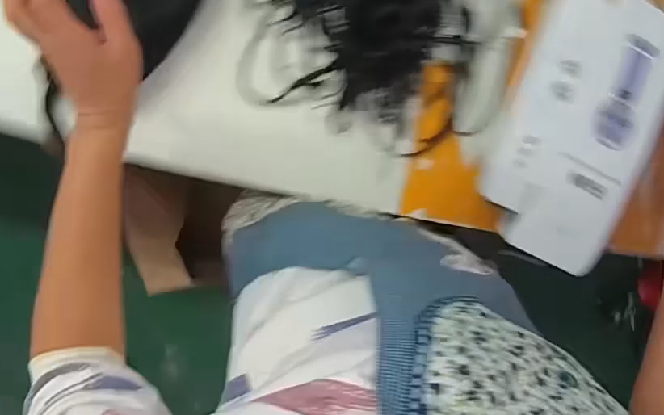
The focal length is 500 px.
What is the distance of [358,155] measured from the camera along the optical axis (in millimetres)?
544

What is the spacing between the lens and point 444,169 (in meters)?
0.555

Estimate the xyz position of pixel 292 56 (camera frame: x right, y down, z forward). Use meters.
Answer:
(-0.041, -0.163, 0.519)

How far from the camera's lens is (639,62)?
415mm

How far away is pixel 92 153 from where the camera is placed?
334 millimetres

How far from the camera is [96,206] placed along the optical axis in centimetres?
34.5

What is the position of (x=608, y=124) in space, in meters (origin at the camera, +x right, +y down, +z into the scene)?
(0.273, -0.069, 0.429)

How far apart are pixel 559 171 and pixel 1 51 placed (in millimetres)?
687

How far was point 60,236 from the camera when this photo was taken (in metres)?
0.335

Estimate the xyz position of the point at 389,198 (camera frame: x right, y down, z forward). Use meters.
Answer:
(0.065, -0.009, 0.563)

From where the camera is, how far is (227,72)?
530 mm

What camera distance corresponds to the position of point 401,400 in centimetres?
23.0

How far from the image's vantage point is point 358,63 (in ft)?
1.682
